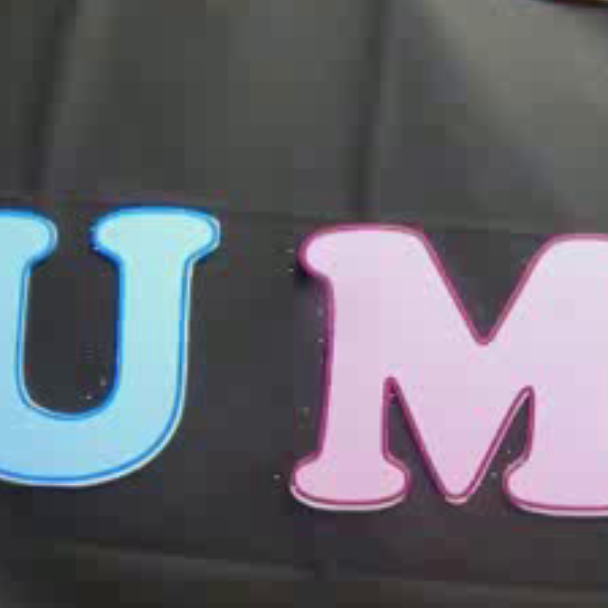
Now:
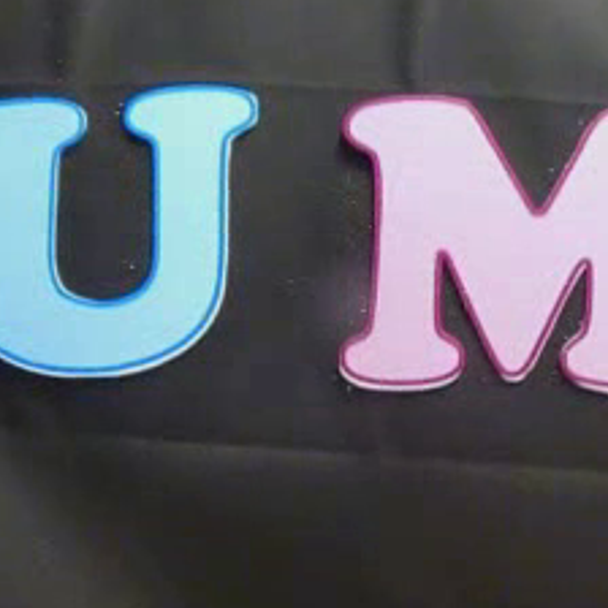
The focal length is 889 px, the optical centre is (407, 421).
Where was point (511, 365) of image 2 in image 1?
[455, 487]
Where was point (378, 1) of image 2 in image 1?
[338, 125]
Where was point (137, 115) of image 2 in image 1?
[104, 233]
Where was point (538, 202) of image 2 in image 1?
[484, 331]
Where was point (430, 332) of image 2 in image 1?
[377, 455]
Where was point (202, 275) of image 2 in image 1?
[161, 394]
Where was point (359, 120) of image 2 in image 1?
[316, 248]
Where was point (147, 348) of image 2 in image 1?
[107, 461]
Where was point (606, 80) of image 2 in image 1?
[553, 208]
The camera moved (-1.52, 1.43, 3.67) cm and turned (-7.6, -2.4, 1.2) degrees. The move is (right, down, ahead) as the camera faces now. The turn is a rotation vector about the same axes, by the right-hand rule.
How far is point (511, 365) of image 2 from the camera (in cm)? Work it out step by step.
In image 1: (455, 487)
Lens distortion: too large to triangulate
Estimated depth ≈ 82.8 cm
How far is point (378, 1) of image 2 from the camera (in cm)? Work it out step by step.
In image 1: (338, 125)
Lens distortion: too large to triangulate
Estimated depth ≈ 78.1 cm
